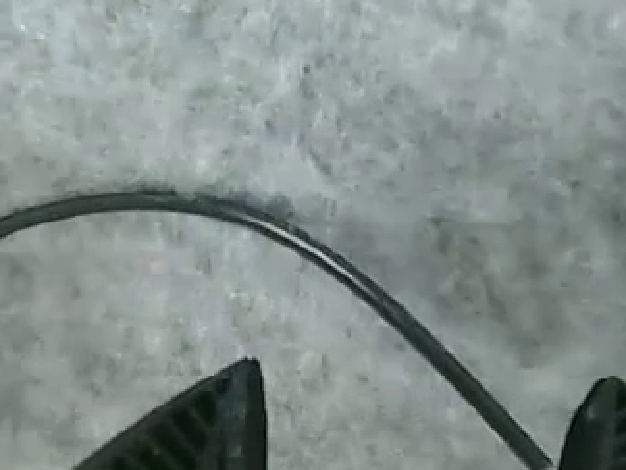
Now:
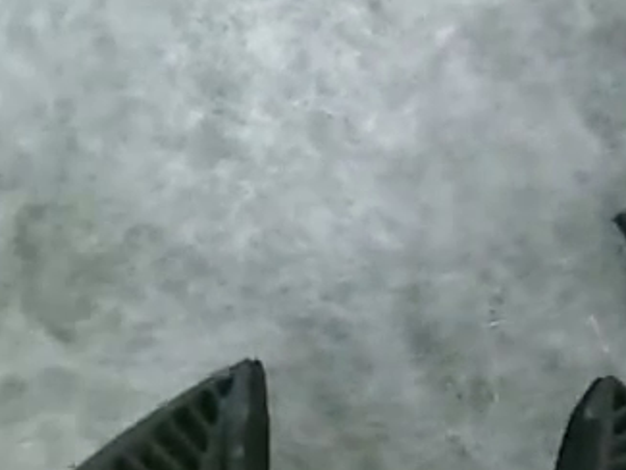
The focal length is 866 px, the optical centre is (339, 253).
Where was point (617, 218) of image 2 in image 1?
out of view
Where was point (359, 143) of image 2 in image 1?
[604, 38]
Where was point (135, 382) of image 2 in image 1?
[375, 214]
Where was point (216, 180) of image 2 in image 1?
[472, 53]
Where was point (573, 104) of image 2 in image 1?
out of view
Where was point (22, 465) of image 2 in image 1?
[278, 263]
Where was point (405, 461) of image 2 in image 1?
[579, 315]
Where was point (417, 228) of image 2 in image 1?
out of view
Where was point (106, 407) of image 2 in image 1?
[349, 230]
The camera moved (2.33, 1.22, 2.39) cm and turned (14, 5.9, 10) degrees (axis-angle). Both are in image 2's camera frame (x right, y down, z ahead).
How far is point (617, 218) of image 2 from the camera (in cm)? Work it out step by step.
Same point in image 1: out of view, so can't triangulate
Depth ~ 14.5 cm
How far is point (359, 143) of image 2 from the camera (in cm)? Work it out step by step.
Same point in image 1: (604, 38)
Lens distortion: small
With the camera's turn undone = (604, 38) rotated by (-14, -5.9, -10) degrees = (481, 223)
Disparity in x = 481 - 359 = 122 px
Pixels from centre = 481 - 339 = 142 px
Depth = (focal length * move right - pixels from centre * move ahead) / disparity = (866 * 2.33 - 142 * 2.39) / 122 = (2017.78 - 339.38) / 122 = 1678.4 / 122 = 13.8 cm
